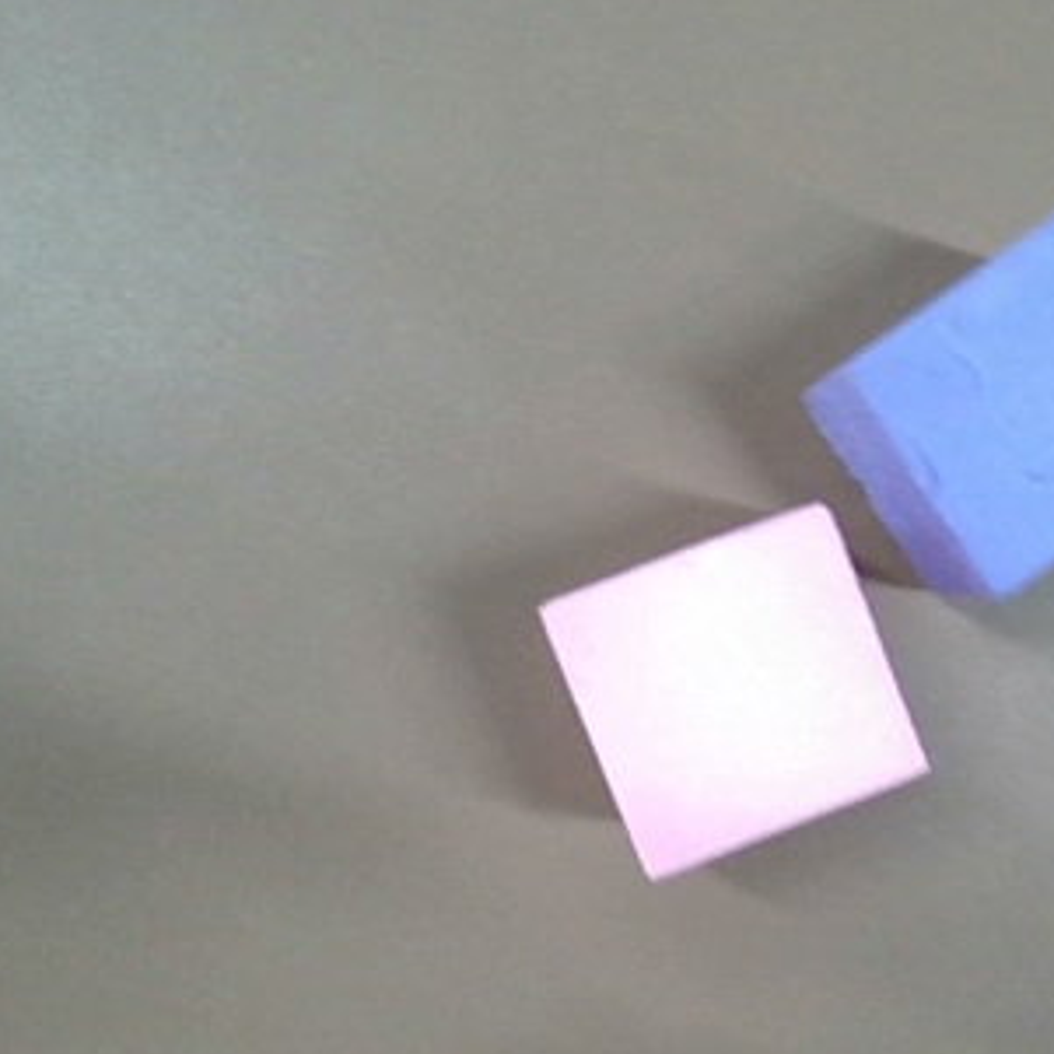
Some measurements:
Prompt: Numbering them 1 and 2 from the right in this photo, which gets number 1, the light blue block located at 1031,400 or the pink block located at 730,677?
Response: The light blue block.

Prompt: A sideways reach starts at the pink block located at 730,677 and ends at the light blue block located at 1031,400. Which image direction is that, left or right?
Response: Right.

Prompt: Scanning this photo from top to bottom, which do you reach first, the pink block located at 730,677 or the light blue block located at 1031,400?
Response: The light blue block.

